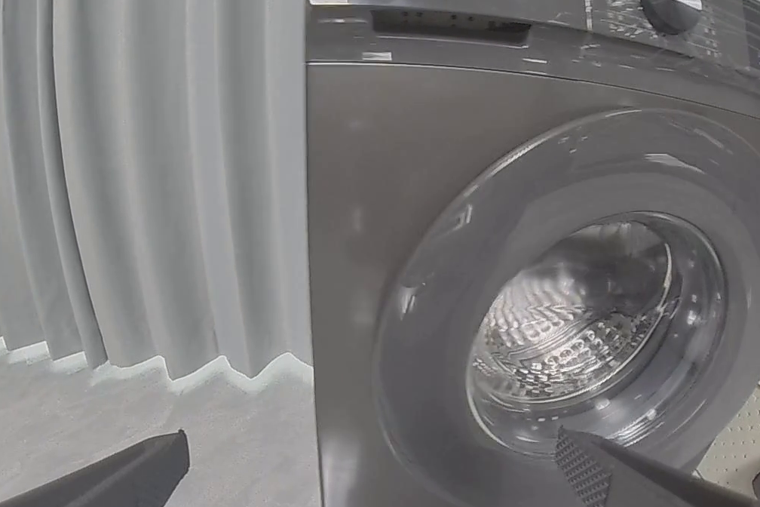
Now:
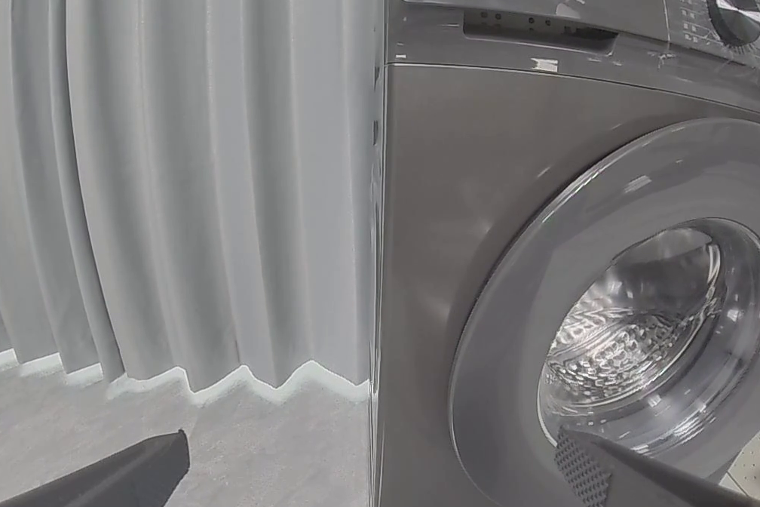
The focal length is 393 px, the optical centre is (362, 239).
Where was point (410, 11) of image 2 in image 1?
[322, 13]
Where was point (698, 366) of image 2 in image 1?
[651, 368]
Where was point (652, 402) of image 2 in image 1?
[600, 404]
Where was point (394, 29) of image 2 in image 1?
[311, 31]
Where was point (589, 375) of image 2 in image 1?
[547, 374]
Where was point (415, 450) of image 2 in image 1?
[352, 437]
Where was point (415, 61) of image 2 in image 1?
[329, 60]
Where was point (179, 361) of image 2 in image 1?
[160, 350]
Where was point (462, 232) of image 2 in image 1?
[381, 224]
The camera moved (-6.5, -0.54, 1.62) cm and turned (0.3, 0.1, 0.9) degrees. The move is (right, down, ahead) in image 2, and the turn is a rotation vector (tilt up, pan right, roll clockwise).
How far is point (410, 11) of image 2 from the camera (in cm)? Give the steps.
Match in image 1: (322, 13)
Lens distortion: too large to triangulate
Depth by eye ≈ 24.9 cm
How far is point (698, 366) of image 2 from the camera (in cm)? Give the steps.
Match in image 1: (651, 368)
Lens distortion: too large to triangulate
Depth by eye ≈ 41.0 cm
